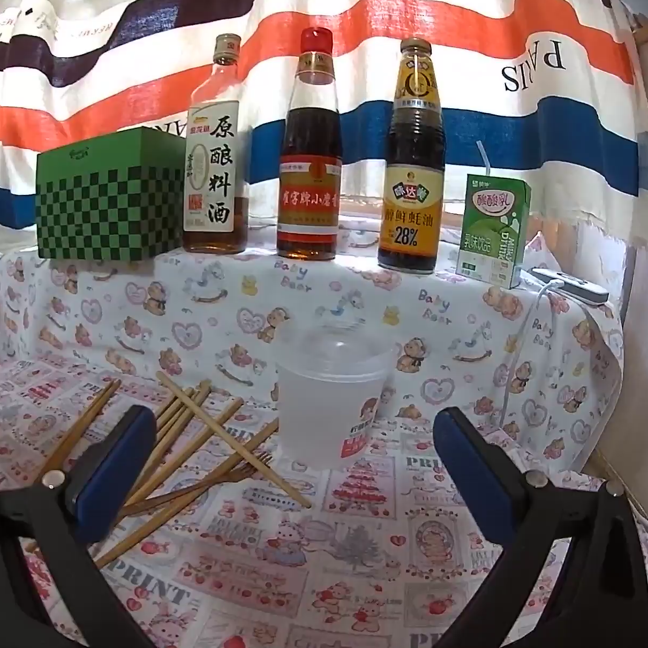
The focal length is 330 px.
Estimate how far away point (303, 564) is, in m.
0.154
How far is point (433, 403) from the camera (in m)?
0.306
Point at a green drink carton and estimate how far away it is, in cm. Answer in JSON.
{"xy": [498, 202], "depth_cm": 25.9}
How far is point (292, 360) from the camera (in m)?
0.221
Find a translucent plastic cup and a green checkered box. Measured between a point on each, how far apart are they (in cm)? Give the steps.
Translucent plastic cup: at (331, 368), depth ~ 20.9 cm
Green checkered box: at (108, 194), depth ~ 27.0 cm
Offset across the image ~ 25.7 cm
Depth offset = 27.0 - 20.9 = 6.1 cm
Distance = sqrt(offset across the image**2 + depth offset**2) = sqrt(25.7**2 + 6.1**2) = 26.4 cm
